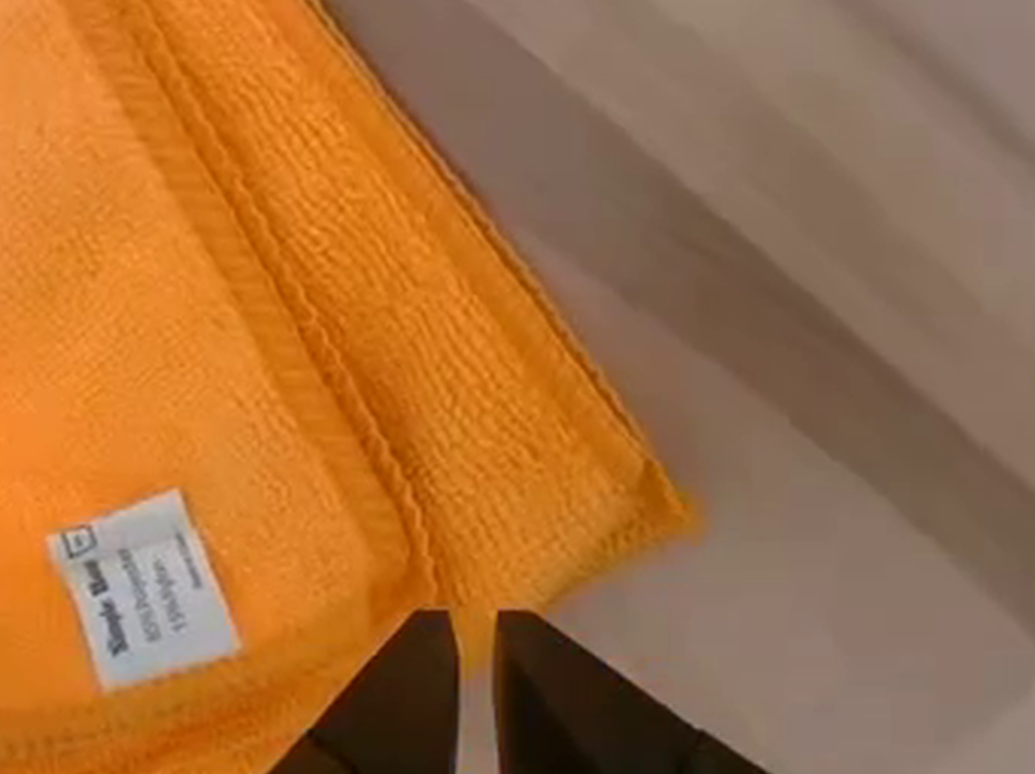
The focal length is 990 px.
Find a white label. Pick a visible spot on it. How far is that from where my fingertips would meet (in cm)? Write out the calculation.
Where the fingertips would meet: at (492, 645), depth ≈ 10.9 cm
White label: at (150, 593), depth ≈ 14.2 cm
Ahead = object depth - fingertip depth = 14.2 - 10.9 = 3.3 cm
Right of the fingertips ≈ -4.6 cm
Down from the fingertips ≈ -0.2 cm
Total distance = sqrt(ahead^2 + right^2 + down^2) = sqrt(3.3^2 + (-4.6)^2 + (-0.2)^2) = 5.7 cm
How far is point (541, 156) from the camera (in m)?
0.132
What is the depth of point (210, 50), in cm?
13.5
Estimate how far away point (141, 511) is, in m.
0.143
